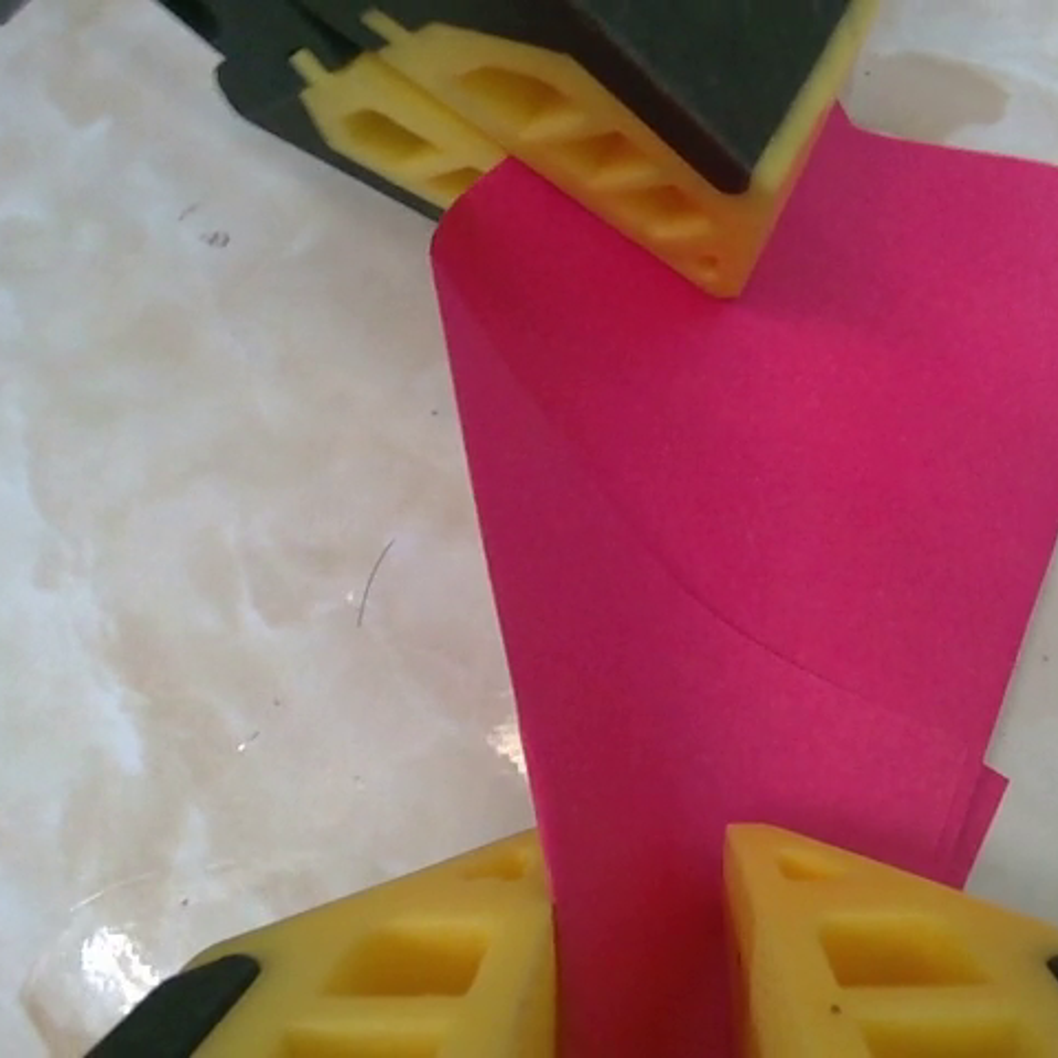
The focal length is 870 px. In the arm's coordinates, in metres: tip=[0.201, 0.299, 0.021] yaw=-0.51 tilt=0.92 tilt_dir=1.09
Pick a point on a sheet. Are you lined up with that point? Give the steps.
Sheet: at (827, 510)
Going straight down, the gripper lands at: (657, 870)
Gap right in the picture ≈ 0.023 m
Gap up in the picture ≈ 0.046 m
Picture right, in the arm's axes = (cos(yaw), sin(yaw)) = (cos(-0.51), sin(-0.51)) = (0.873, -0.488)
Picture up, in the arm's axes = (-sin(yaw), cos(yaw)) = (0.488, 0.873)
Move = gap right * picture right + gap up * picture up = 0.023 * (0.873, -0.488) + 0.046 * (0.488, 0.873) = (0.043, 0.029) m
Target = tip + move = (0.201, 0.299) + (0.043, 0.029) = (0.244, 0.328) m
Distance to move = sqrt(0.043^2 + 0.029^2) = 0.052 m
Lined up (within 0.02 m)? 0.052 >= 0.02, so no
